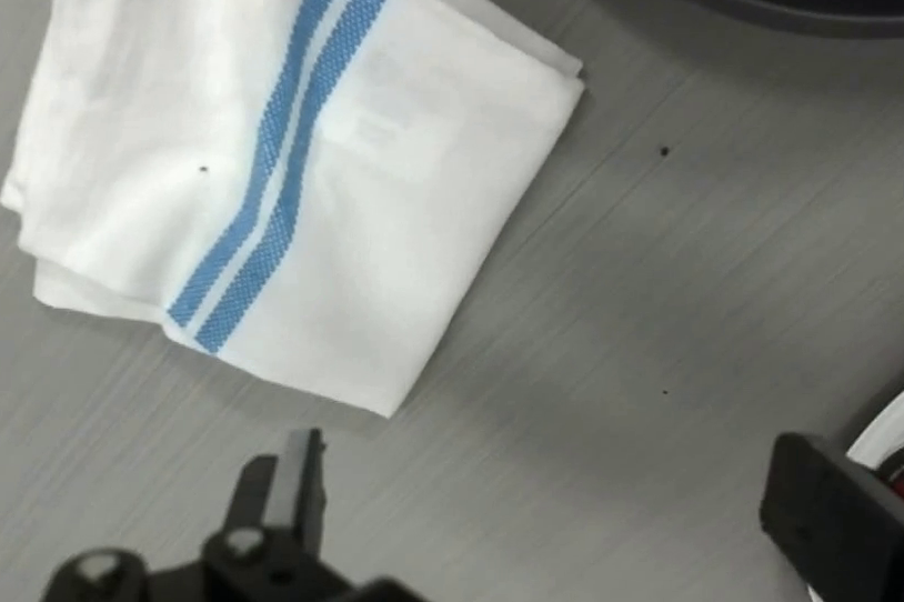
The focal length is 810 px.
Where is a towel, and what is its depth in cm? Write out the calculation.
Location: (291, 126)
Edge pixels: (37, 65), (502, 225)
Size in pixels = √((502 - 37)² + (225 - 65)²) = 492 px
Physical size ≈ 16.1 cm
Depth = focal length · physical size / size in pixels = 810 · 16.1 / 492 = 26.5 cm
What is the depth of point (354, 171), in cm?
27.5
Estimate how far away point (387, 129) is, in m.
0.268
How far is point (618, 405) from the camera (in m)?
0.356
